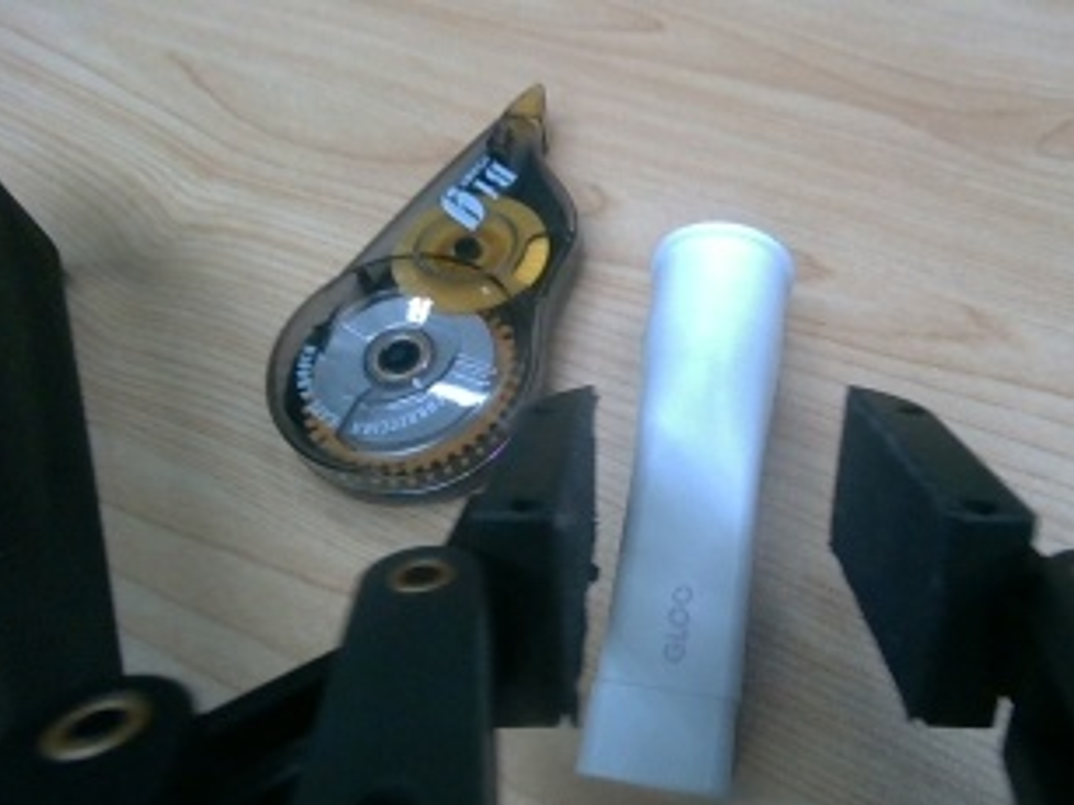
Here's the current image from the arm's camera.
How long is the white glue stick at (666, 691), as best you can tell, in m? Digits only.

0.076

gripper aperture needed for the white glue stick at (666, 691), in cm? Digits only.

1.6

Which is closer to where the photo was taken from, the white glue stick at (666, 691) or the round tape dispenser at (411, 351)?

white glue stick

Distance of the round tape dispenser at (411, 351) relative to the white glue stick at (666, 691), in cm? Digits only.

7.9

